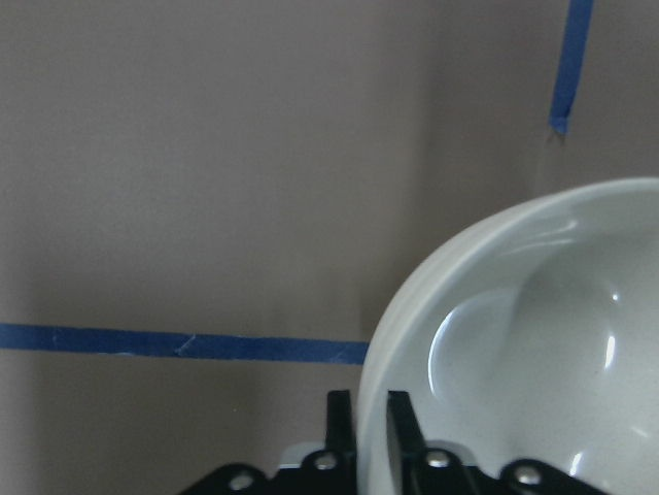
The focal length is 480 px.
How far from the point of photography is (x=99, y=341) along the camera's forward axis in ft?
0.60

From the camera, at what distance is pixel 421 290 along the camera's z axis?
143 mm

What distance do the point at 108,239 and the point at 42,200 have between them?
26 mm

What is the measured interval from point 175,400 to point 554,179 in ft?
0.58

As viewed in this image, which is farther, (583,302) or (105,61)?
(583,302)

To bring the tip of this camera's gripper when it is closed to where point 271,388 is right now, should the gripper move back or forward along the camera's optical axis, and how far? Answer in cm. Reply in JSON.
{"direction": "forward", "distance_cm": 3.5}

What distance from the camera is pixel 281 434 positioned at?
19.9 cm

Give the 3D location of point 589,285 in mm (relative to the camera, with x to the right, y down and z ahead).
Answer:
(99, 14, 183)

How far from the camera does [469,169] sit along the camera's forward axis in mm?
189

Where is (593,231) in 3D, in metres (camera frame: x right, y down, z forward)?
(0.091, -0.006, 0.167)

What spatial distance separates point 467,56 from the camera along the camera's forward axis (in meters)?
0.18

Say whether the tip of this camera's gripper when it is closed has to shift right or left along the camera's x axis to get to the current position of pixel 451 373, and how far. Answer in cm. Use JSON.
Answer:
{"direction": "right", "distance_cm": 3.5}

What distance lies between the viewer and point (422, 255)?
0.633ft

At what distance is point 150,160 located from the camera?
0.568ft

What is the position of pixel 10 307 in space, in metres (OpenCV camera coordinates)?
(-0.119, 0.022, 0.176)

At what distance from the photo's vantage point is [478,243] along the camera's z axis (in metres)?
0.14

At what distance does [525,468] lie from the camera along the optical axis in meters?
0.10

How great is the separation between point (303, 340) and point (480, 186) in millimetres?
94

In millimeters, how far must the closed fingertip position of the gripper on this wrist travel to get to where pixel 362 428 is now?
30

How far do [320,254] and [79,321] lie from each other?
0.09 m

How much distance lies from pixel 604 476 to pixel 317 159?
167 mm

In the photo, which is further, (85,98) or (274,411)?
(274,411)

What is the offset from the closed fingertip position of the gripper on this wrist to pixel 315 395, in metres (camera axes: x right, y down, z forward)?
(-0.019, 0.003, 0.038)

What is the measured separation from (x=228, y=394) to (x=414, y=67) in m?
0.15
